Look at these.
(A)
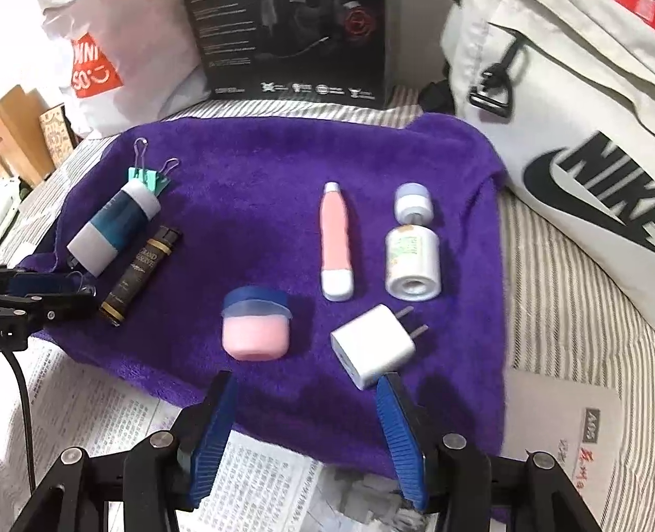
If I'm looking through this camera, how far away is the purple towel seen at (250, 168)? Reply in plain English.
That's 24.5 centimetres.
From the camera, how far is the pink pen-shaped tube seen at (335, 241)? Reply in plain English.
Roughly 18.4 centimetres.
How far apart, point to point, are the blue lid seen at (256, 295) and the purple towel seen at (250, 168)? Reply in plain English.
~13.1 centimetres
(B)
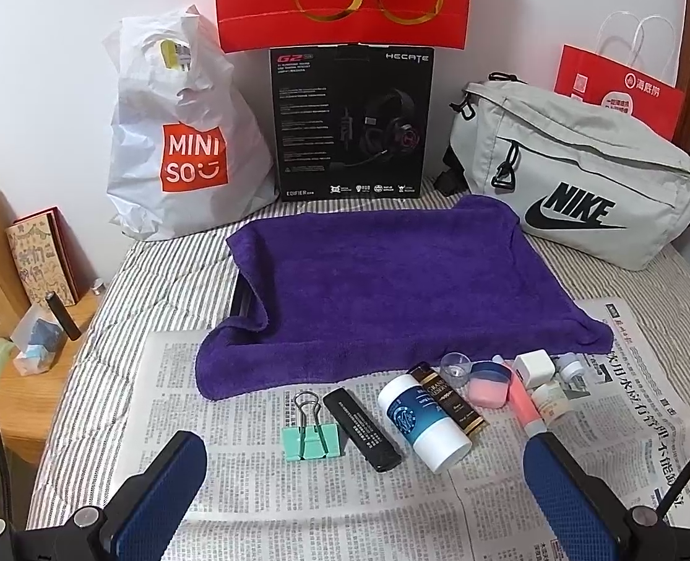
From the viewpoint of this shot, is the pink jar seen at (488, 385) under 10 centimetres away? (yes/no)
no
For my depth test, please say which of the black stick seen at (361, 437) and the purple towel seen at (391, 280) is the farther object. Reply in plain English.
The purple towel is more distant.
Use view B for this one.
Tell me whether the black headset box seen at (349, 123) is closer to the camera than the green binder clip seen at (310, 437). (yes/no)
no
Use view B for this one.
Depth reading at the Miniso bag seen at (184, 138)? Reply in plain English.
The camera is 39.8 centimetres from the Miniso bag seen at (184, 138).
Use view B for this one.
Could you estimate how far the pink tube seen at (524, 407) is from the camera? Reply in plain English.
Maybe 29.2 centimetres.
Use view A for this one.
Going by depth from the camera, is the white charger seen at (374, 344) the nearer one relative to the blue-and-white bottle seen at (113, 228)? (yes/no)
yes
